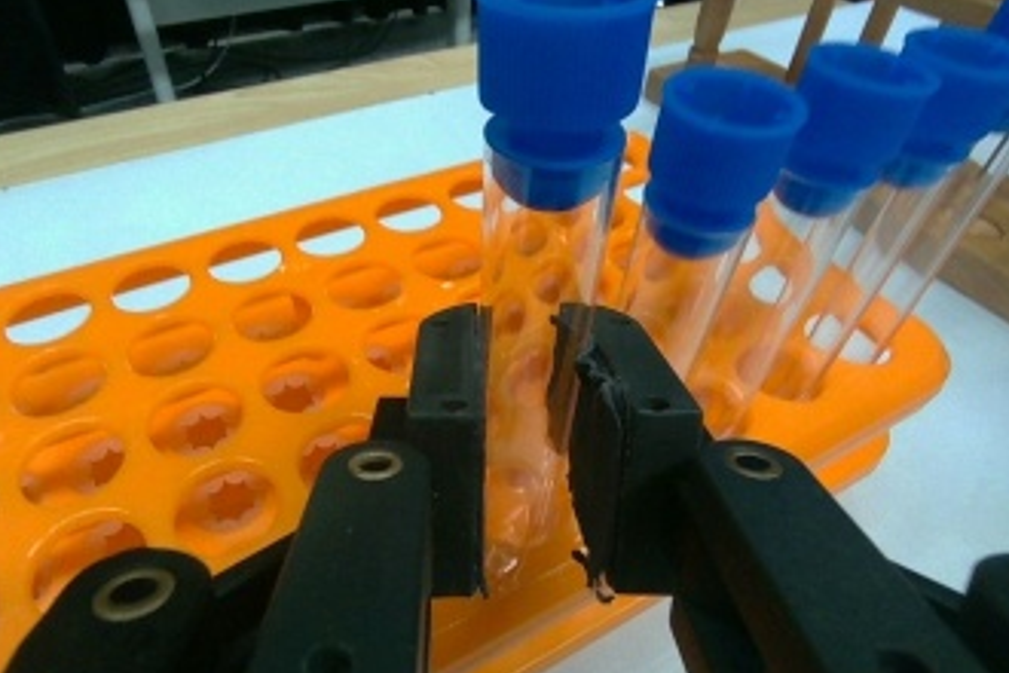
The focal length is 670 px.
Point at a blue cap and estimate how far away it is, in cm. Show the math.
Pixel: (735, 114)
Endpoints: (701, 256), (742, 71)
Apparent span = √((742 - 701)² + (256 - 71)²) = 189 px
Physical span ≈ 2.2 cm
Distance = focal length · physical span / apparent span = 670 · 2.2 / 189 = 7.8 cm
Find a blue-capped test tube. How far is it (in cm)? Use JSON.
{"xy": [567, 19], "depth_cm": 5.3}
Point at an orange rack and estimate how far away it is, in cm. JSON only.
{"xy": [87, 414], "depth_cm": 13.0}
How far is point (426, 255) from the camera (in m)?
0.17
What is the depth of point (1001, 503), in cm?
17.5
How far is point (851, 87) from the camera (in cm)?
8.0
